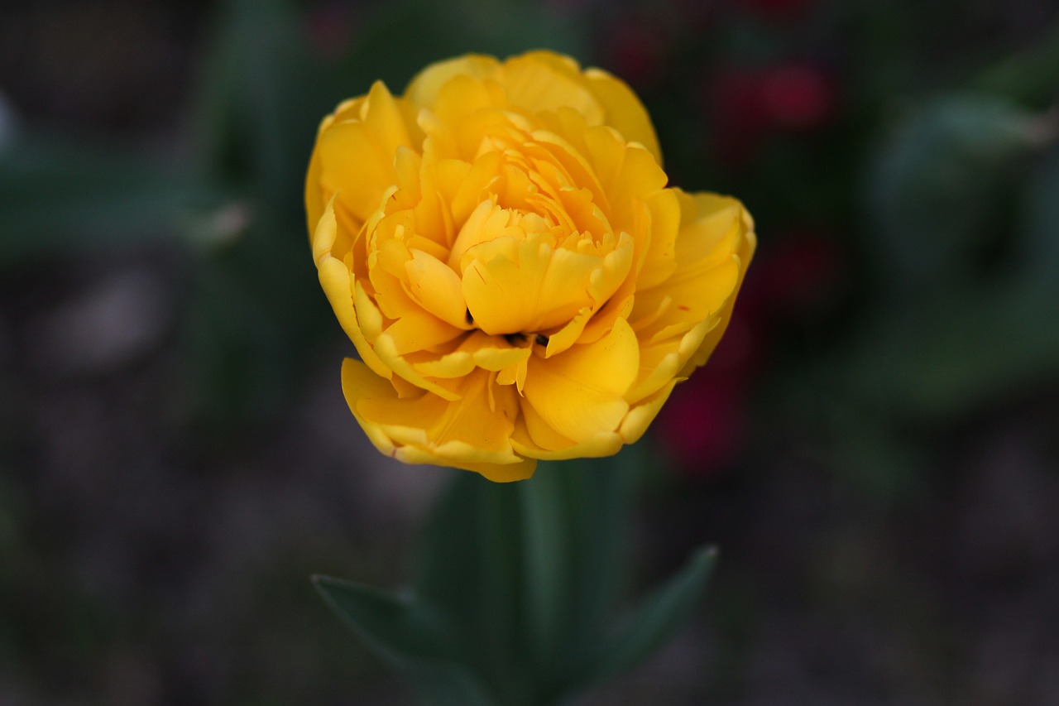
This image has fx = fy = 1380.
Question: What's the z-distance of the outer petal seen at column 435, row 426 from the camera in cm? Reply in plain English.
Answer: About 24.6 cm from the camera.

